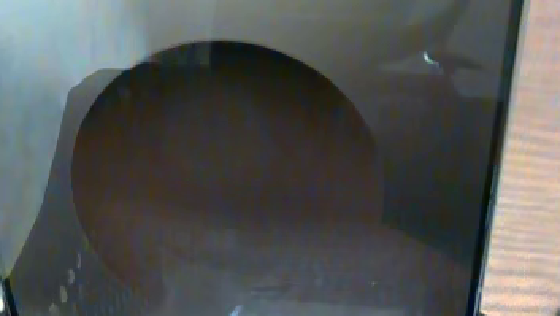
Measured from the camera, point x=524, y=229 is 0.218 m away.
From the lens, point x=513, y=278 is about 0.222 m away.
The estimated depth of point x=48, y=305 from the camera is 0.087 m.
